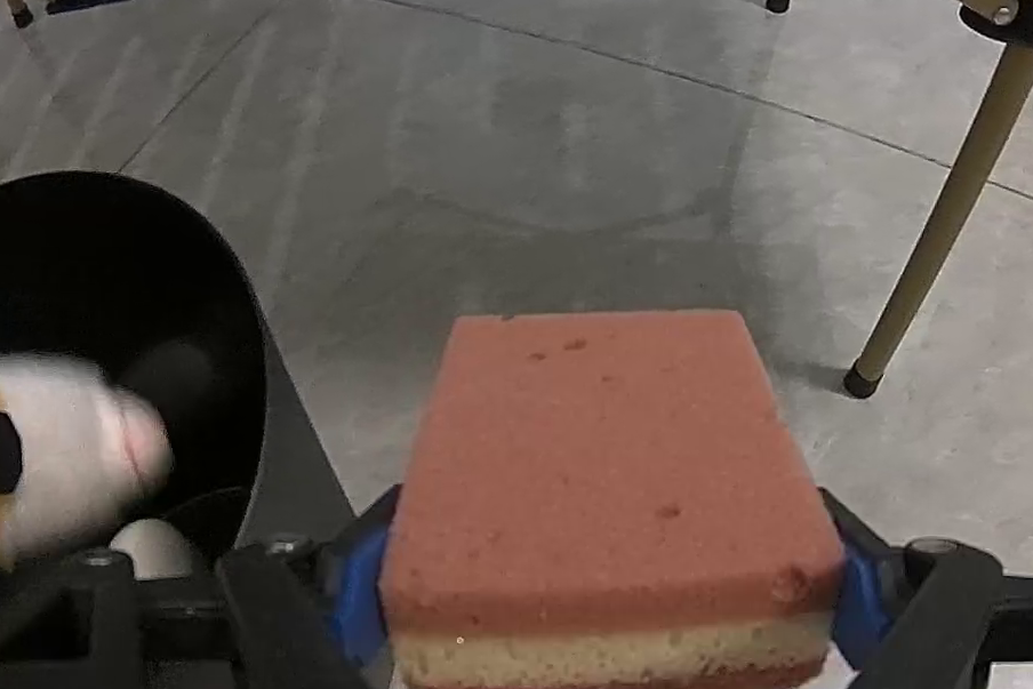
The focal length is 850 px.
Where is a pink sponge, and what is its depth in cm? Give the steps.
Location: (608, 486)
Edges: (395, 518), (823, 504)
Apparent size = sqrt((823 - 395)^2 + (518 - 504)^2) = 428 px
Actual size: about 6.2 cm
Distance from the camera = focal length * actual size / apparent size = 850 * 6.2 / 428 = 12.3 cm
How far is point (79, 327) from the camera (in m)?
0.335
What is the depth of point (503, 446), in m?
0.134
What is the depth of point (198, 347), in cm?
35.9
